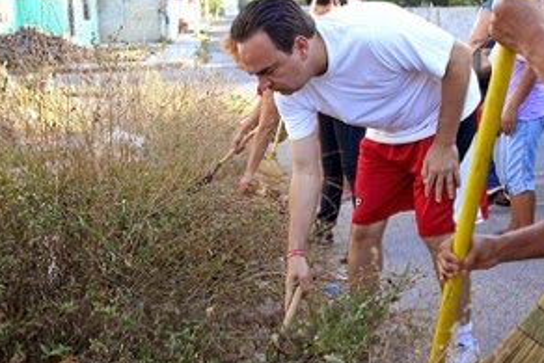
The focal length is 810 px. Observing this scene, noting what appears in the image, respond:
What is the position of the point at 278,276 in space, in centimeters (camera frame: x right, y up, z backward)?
(4, -47, -399)

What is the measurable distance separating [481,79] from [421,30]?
2.45 metres

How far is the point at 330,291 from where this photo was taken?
13.1 ft

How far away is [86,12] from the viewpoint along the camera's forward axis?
37.7 meters

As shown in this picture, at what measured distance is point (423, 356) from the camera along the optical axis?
123 inches

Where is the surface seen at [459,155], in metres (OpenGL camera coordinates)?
(0.78, 0.11, -3.30)

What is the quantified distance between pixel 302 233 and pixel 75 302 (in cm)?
88

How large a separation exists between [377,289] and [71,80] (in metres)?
3.15

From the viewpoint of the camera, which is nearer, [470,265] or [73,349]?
[470,265]

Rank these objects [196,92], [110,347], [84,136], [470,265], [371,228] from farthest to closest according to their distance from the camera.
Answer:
[196,92] > [84,136] > [371,228] > [110,347] > [470,265]

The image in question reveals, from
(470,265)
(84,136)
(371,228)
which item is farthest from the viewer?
(84,136)

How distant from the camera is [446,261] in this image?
2104 mm

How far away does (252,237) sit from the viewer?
4.27 m

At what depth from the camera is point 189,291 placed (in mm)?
3593

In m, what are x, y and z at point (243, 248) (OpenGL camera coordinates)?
(-0.14, -0.35, -4.18)

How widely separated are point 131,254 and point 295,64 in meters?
1.19

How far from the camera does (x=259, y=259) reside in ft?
13.7

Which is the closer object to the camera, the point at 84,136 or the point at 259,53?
the point at 259,53

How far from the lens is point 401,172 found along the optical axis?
348 centimetres

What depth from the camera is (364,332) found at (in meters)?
2.81

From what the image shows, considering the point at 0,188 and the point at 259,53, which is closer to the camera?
the point at 259,53

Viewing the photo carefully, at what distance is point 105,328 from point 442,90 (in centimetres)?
158

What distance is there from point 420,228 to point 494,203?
3.48m
